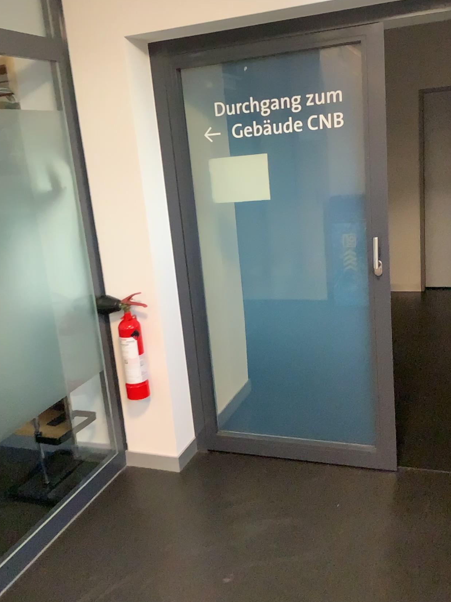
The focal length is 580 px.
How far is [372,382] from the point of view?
2717 millimetres

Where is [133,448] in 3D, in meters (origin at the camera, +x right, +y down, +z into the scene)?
(-0.47, 0.75, 3.03)

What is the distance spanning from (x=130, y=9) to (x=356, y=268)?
147cm

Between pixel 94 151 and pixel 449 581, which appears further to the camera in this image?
pixel 94 151

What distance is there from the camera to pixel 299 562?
224 centimetres

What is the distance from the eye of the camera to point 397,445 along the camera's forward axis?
3036 millimetres

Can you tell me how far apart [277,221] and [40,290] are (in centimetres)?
110

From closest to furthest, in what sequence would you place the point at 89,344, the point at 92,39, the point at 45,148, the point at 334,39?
the point at 334,39 < the point at 92,39 < the point at 45,148 < the point at 89,344

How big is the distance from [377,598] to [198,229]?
2084mm

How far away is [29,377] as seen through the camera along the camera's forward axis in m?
2.37

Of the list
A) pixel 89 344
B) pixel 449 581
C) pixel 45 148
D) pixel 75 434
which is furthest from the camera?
pixel 75 434

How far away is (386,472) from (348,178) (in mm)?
1396

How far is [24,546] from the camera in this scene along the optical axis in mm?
2421

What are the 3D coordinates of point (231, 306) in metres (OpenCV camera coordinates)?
(0.03, 0.03, 3.51)

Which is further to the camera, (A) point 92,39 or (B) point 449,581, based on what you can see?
(A) point 92,39

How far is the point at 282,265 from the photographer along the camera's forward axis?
2741mm

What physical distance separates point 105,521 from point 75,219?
1.37 meters

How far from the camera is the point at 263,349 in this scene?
2.91 m

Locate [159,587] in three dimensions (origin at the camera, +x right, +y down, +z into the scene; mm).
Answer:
(-240, 1052, 2192)

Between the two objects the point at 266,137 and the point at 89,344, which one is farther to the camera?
the point at 89,344

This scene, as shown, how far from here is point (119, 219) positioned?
2704 mm

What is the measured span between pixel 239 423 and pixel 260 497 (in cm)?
87

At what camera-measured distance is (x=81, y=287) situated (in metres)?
2.84
